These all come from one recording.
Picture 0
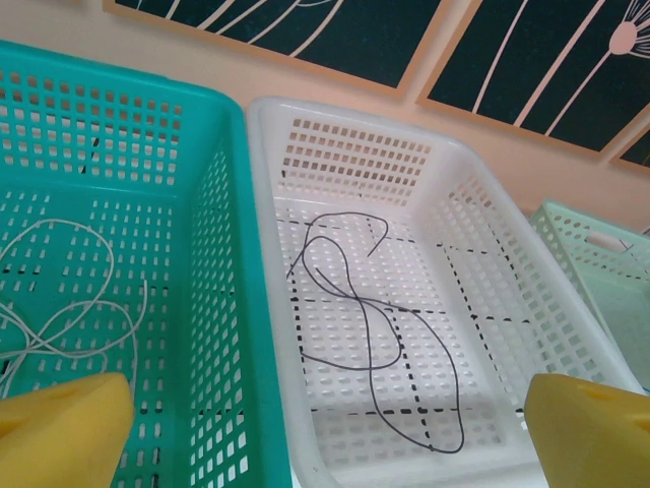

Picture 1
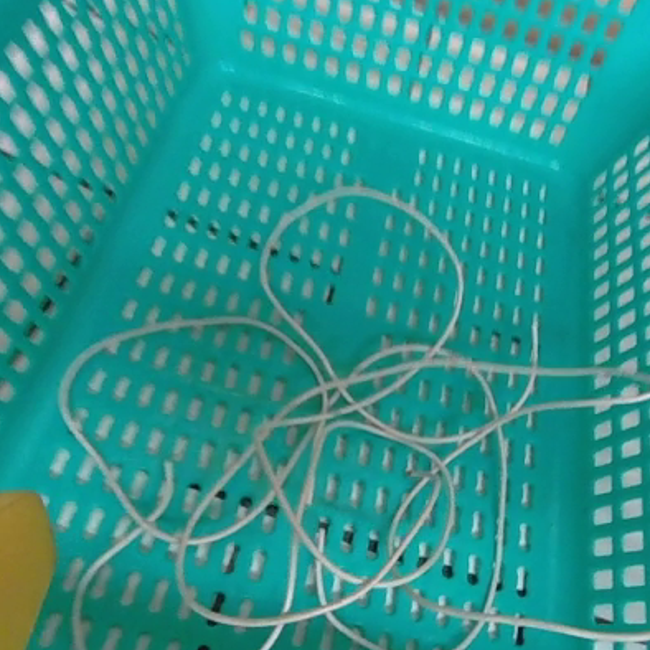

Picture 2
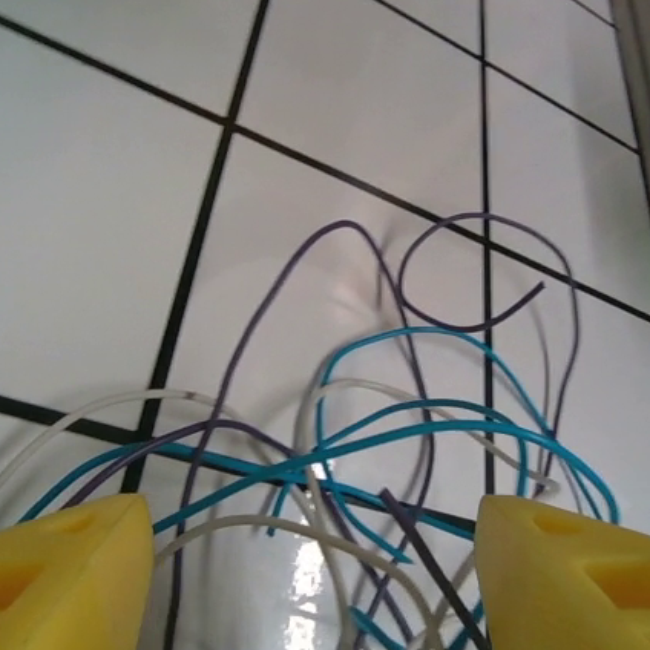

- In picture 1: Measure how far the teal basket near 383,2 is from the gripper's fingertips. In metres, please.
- 0.254 meters.
